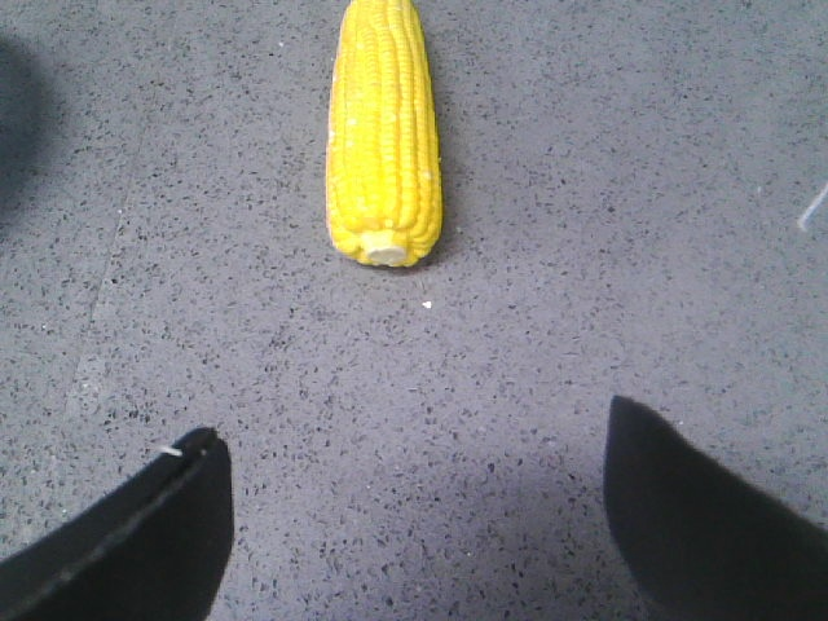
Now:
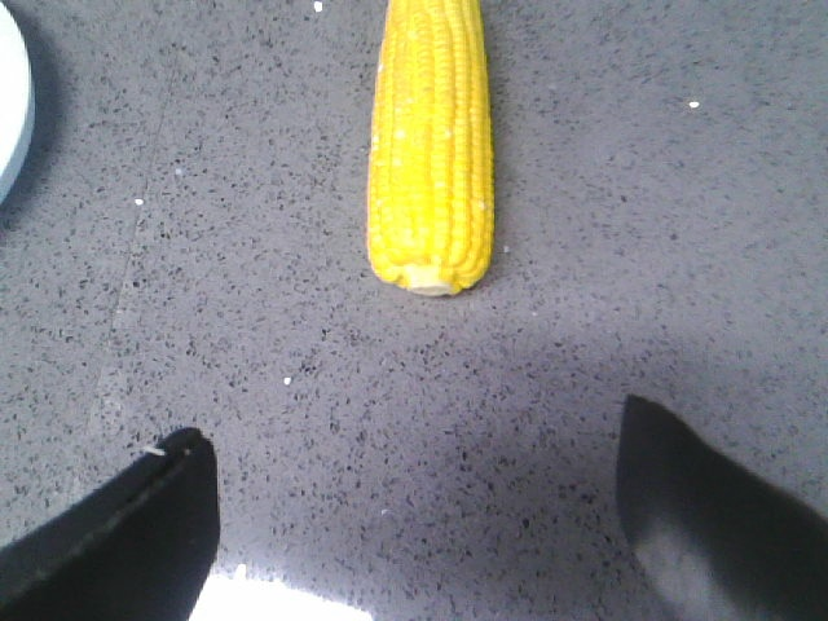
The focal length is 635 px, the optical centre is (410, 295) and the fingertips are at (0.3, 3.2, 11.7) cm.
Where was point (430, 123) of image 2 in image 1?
[378, 110]
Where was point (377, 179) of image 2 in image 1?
[332, 162]
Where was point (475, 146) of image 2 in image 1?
[420, 130]
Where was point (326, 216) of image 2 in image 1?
[292, 212]
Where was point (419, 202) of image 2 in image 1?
[370, 173]
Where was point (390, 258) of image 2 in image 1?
[346, 226]
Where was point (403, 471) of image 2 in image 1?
[370, 428]
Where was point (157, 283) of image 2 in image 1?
[134, 279]
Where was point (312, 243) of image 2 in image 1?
[279, 236]
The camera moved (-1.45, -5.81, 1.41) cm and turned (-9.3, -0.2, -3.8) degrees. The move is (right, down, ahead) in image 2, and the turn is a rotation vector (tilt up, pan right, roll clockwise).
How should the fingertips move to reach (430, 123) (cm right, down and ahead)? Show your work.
Same point in image 1: (378, 110)
Lens distortion: small
Corrected for the turn = (378, 110) rotated by (9.3, 0.2, 3.8) degrees = (395, -10)
Disparity in y = -10 - 123 = -133 px
Pixels from centre = -10 - 295 = -305 px
Depth = (focal length * move down - pixels from centre * move ahead) / disparity = (635 * (-5.81) - (-305) * 1.41) / (-133) = (-3689.35 - (-430.05)) / (-133) = -3259.3 / (-133) = 24.5 cm
Right of the camera = (x - centre x) * depth / focal length = (430 - 410) * 24.5 / 635 = 0.8 cm
Down from the camera = (y - centre y) * depth / focal length = (123 - 295) * 24.5 / 635 = -6.6 cm
From the fingertips = (right, down, depth) - fingertips = (0.8, -6.6, 24.5) - (0.3, 3.2, 11.7) = (0.5, -9.8, 12.8) cm
Between the fingers? no
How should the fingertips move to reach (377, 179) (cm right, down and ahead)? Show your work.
Same point in image 1: (332, 162)
Lens distortion: small
Corrected for the turn = (332, 162) rotated by (9.3, 0.2, 3.8) degrees = (343, 45)
Disparity in y = 45 - 179 = -134 px
Pixels from centre = 45 - 295 = -250 px
Depth = (focal length * move down - pixels from centre * move ahead) / disparity = (635 * (-5.81) - (-250) * 1.41) / (-134) = (-3689.35 - (-352.5)) / (-134) = -3336.85 / (-134) = 24.9 cm
Right of the camera = (x - centre x) * depth / focal length = (377 - 410) * 24.9 / 635 = -1.3 cm
Down from the camera = (y - centre y) * depth / focal length = (179 - 295) * 24.9 / 635 = -4.5 cm
From the fingertips = (right, down, depth) - fingertips = (-1.3, -4.5, 24.9) - (0.3, 3.2, 11.7) = (-1.6, -7.7, 13.2) cm
Between the fingers? no
